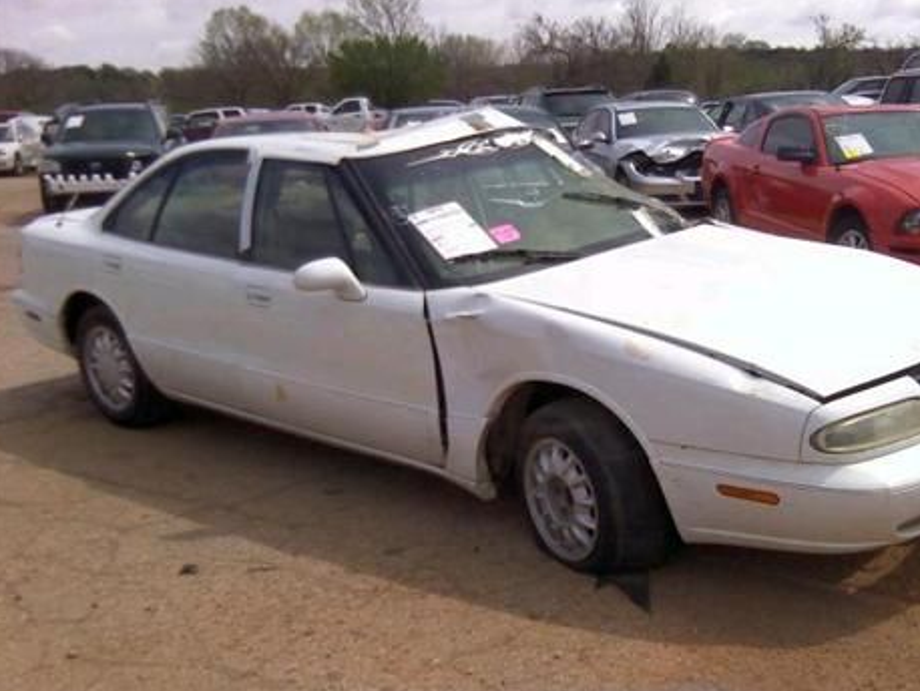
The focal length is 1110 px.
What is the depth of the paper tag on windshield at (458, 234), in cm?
425.4
